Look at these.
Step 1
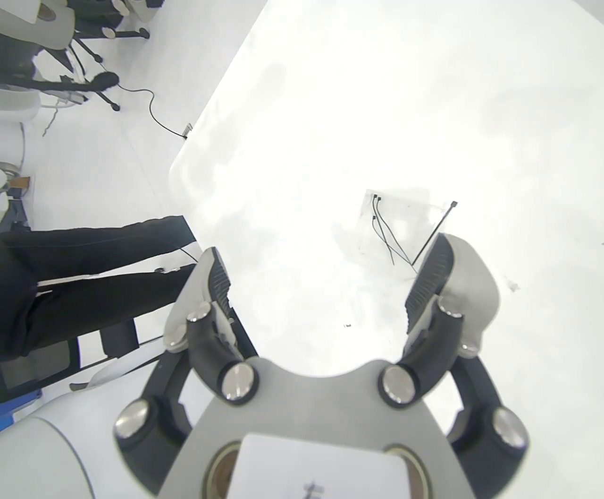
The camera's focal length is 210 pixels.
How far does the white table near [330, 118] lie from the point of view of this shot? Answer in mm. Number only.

297

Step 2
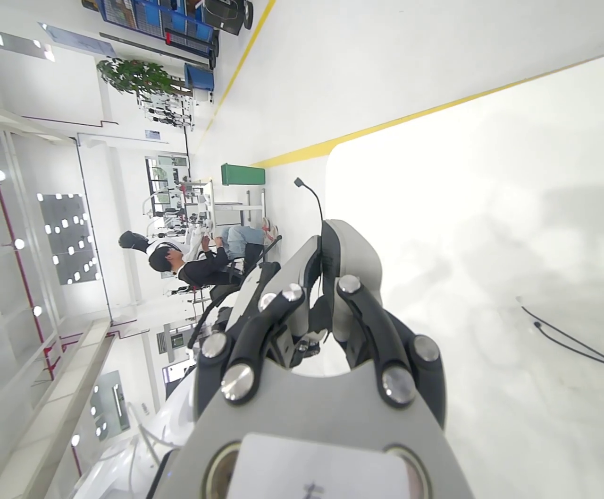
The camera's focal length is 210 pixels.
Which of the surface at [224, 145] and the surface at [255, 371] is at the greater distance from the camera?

surface at [224, 145]

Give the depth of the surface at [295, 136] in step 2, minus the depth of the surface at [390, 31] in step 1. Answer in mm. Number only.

1627

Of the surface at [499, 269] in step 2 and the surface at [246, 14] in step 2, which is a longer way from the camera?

surface at [246, 14] in step 2

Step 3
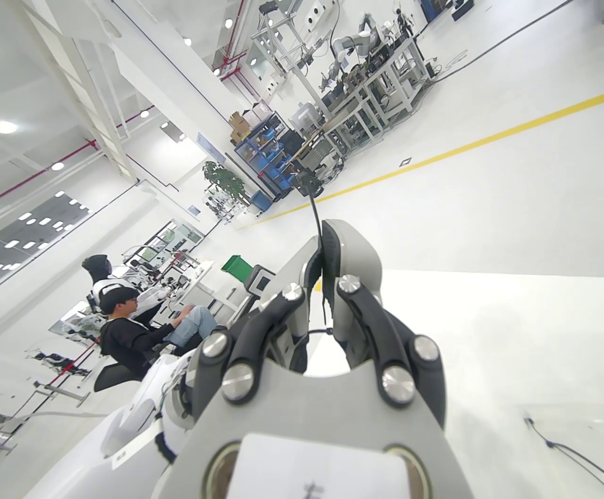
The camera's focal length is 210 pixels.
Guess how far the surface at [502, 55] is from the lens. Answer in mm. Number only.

2510

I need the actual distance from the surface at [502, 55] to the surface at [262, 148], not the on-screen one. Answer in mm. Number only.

4137

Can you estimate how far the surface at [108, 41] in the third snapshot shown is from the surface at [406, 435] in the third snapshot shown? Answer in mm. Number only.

6895

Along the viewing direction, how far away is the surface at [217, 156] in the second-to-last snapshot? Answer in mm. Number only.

4530

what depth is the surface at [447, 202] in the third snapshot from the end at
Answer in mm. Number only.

245

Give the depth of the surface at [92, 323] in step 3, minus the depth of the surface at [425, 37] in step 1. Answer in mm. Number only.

4615

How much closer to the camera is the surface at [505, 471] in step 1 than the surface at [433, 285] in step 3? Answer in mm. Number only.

360

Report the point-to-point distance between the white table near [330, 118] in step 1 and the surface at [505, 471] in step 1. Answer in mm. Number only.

333

